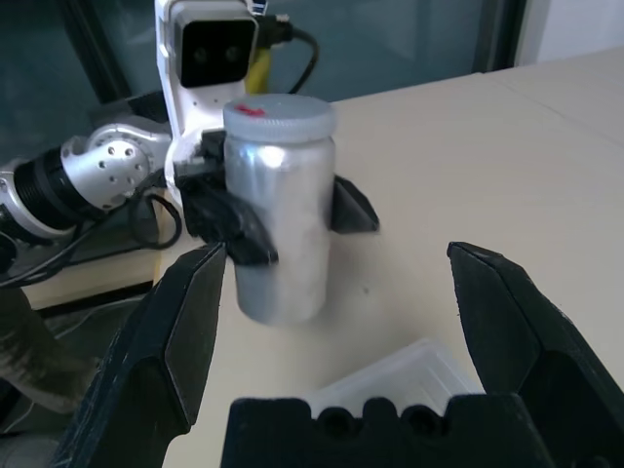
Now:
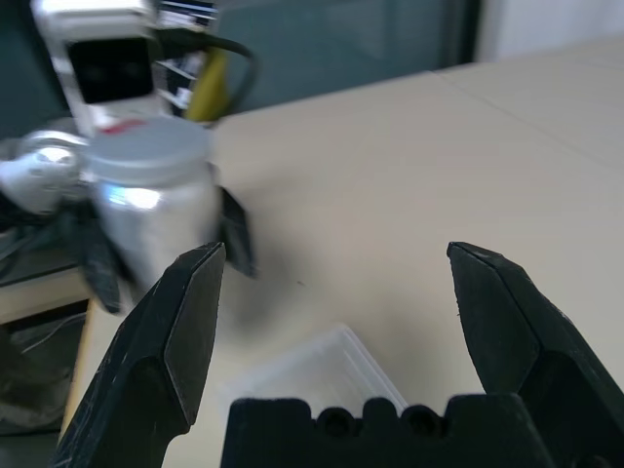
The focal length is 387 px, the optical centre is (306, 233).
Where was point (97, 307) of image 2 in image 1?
hidden
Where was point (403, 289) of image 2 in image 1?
hidden
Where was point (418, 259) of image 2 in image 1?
hidden
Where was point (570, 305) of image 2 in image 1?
out of view
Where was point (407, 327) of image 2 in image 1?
hidden
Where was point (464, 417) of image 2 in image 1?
on the gripper
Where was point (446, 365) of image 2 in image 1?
hidden
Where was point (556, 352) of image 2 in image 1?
on the gripper
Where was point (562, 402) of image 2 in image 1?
on the gripper
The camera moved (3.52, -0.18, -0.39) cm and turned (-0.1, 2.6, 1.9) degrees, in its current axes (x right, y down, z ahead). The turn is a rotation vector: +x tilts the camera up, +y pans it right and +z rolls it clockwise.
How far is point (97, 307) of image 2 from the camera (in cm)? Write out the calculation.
Same point in image 1: hidden, so can't triangulate
Estimated depth ≈ 36.3 cm
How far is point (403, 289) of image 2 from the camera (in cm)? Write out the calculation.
Same point in image 1: hidden, so can't triangulate
Estimated depth ≈ 33.5 cm
